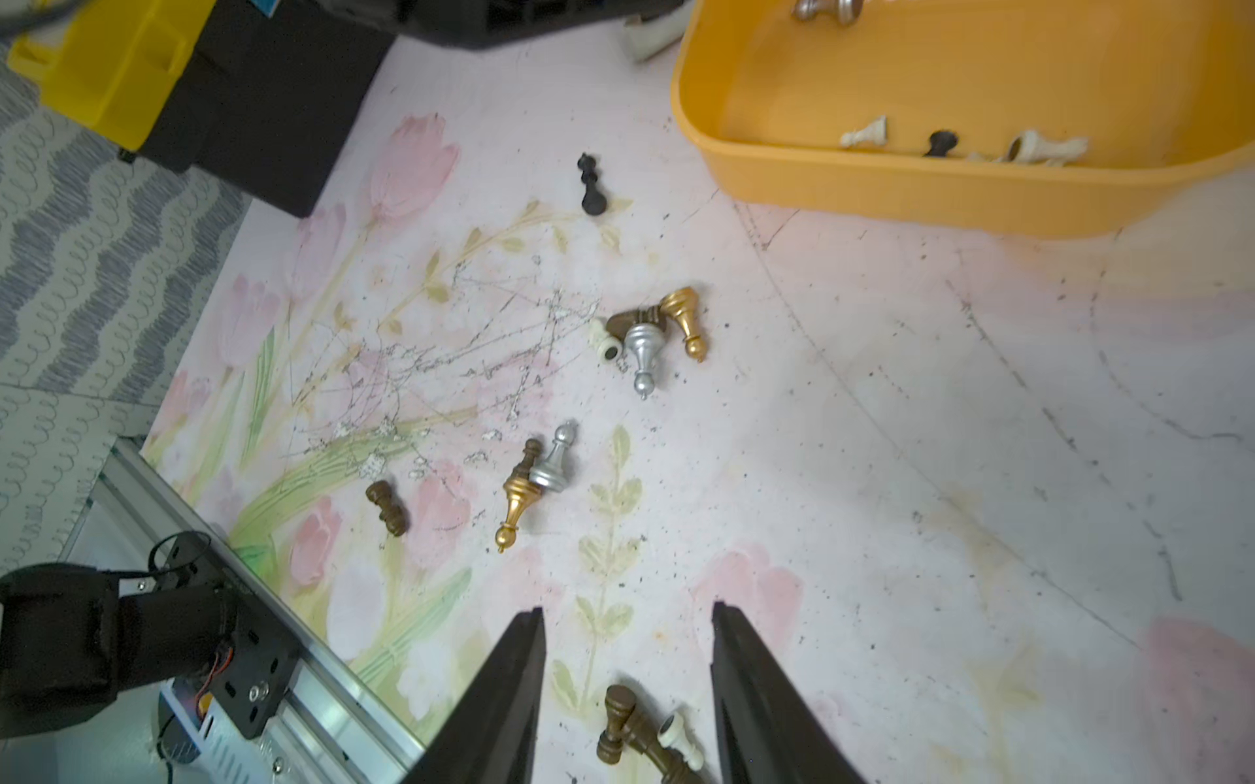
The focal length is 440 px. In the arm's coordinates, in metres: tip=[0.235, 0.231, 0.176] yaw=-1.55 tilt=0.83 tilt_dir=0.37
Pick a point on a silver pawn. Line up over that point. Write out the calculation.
Silver pawn: pixel (546, 472)
Where the gripper would land: (727, 570)
Gap right in the picture: about -0.103 m
Gap up in the picture: about 0.051 m
Picture right, in the arm's axes = (cos(yaw), sin(yaw)) = (cos(-1.55), sin(-1.55)) = (0.021, -1.000)
Picture up, in the arm's axes = (-sin(yaw), cos(yaw)) = (1.000, 0.021)
Move = gap right * picture right + gap up * picture up = -0.103 * (0.021, -1.000) + 0.051 * (1.000, 0.021) = (0.049, 0.104) m
Target = tip + move = (0.235, 0.231) + (0.049, 0.104) = (0.284, 0.335) m
Length of the move = sqrt(0.049^2 + 0.104^2) = 0.115 m
Lined up to begin with (within 0.02 m)? 0.115 >= 0.02, so no
